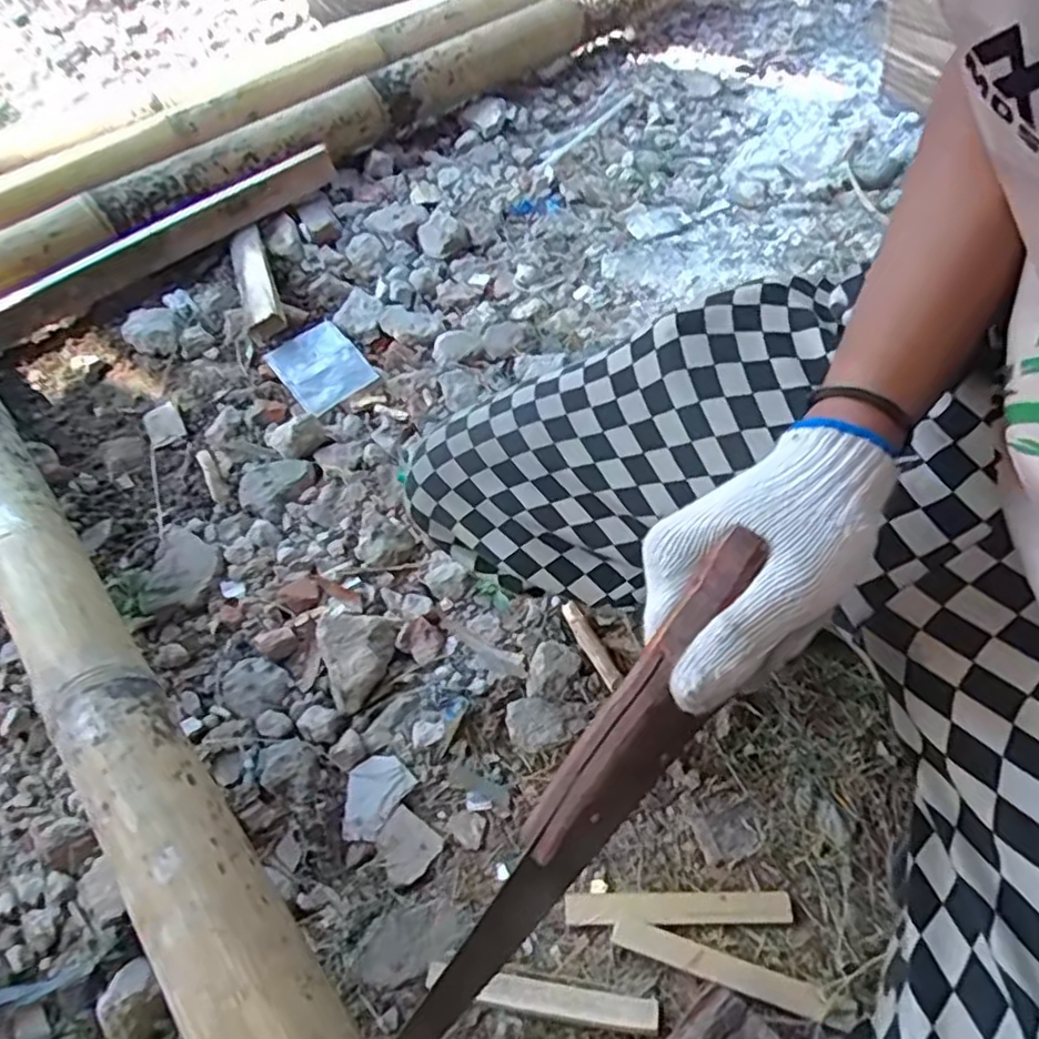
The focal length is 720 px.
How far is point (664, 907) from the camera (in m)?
0.550
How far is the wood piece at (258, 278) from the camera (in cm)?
103.2
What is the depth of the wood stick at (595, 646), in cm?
70.0
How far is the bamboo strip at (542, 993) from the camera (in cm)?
52.9
